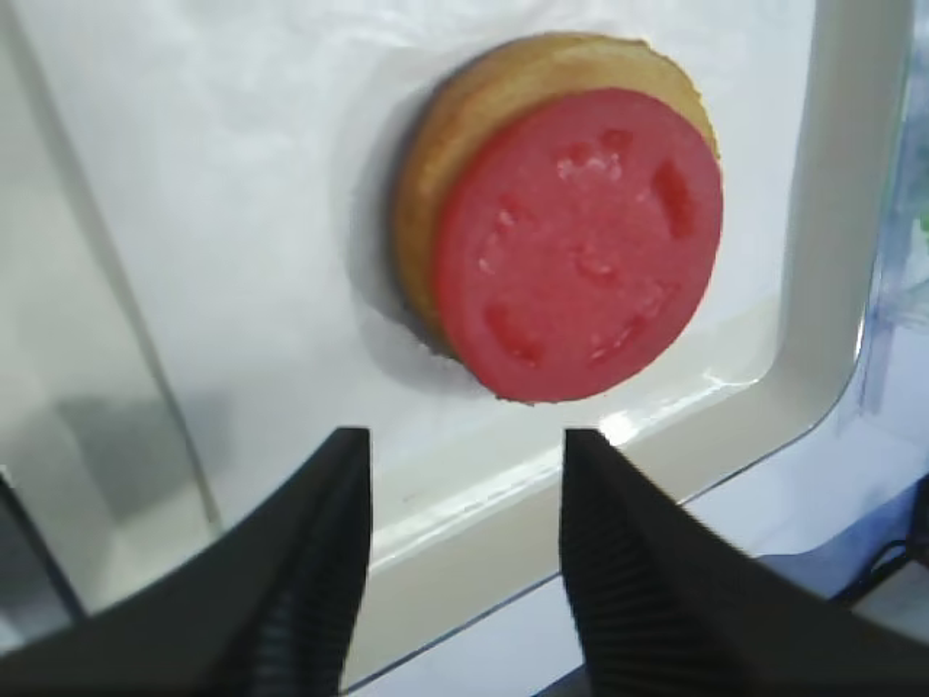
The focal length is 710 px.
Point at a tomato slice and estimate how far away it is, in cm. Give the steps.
Pixel: (582, 218)
Opposite edges: (462, 360), (693, 129)
Size in pixels = sqrt((693 - 462)**2 + (360 - 129)**2) = 327 px
Actual size ~ 7.9 cm
Depth = focal length * actual size / size in pixels = 710 * 7.9 / 327 = 17.2 cm
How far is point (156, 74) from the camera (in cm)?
13.8
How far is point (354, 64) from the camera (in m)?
0.15
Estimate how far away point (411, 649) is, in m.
0.21
